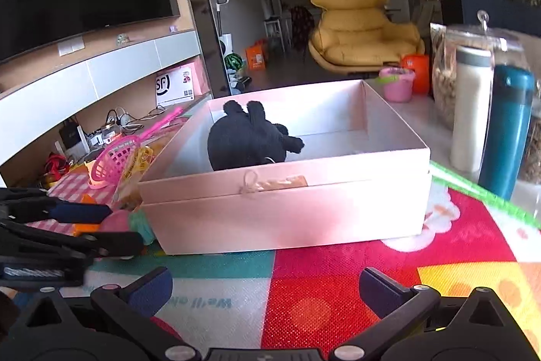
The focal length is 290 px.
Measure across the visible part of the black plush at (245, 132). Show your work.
Actual size: about 7.3 cm
Edges: (208, 137), (285, 127)
Apparent size = sqrt((285 - 208)^2 + (137 - 127)^2) = 78 px
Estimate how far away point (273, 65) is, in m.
3.774
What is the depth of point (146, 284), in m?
0.103
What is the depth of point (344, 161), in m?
0.163
